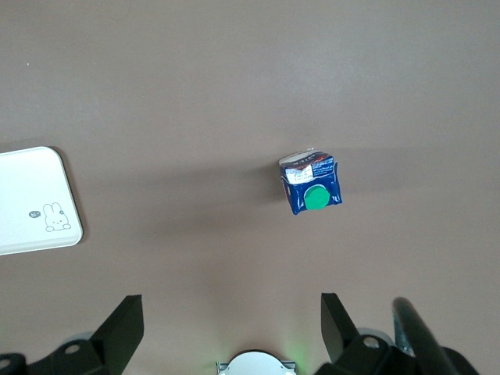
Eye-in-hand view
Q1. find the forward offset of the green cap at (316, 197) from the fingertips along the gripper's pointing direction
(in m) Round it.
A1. 0.24

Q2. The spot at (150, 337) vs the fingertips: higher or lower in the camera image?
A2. lower

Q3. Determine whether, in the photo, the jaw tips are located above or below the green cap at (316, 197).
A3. below

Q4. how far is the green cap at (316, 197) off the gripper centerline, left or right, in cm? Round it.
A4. right 10

